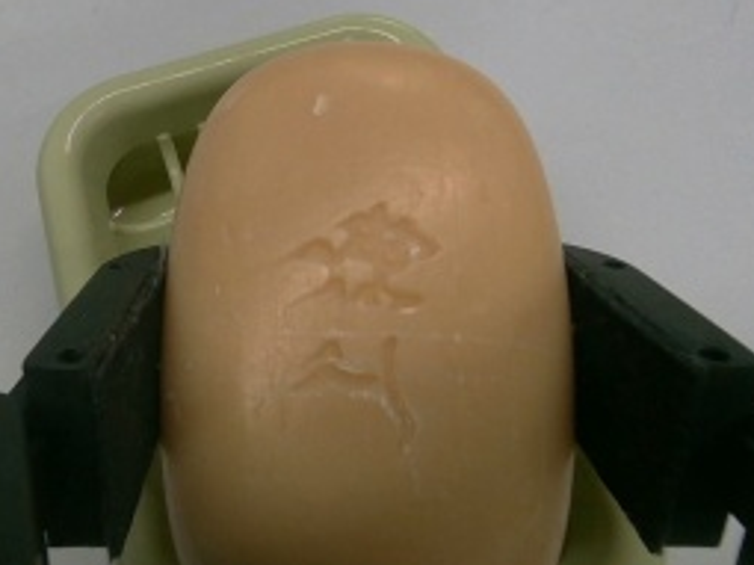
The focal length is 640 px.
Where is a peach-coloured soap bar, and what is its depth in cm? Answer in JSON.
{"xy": [371, 353], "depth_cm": 7.4}
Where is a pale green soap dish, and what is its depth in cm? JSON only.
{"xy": [116, 146], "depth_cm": 13.2}
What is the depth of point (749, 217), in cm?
14.9
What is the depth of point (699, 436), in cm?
6.7
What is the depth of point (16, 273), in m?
0.15
